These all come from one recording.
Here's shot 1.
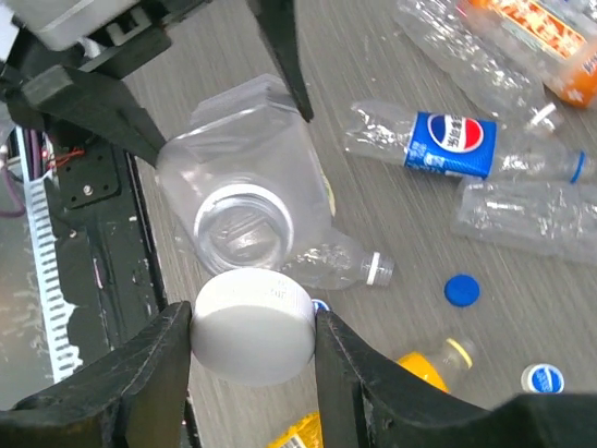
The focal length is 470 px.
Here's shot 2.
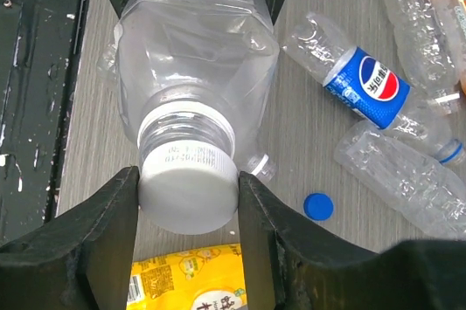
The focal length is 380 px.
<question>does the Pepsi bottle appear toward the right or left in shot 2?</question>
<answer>right</answer>
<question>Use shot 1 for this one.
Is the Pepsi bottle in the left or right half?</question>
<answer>right</answer>
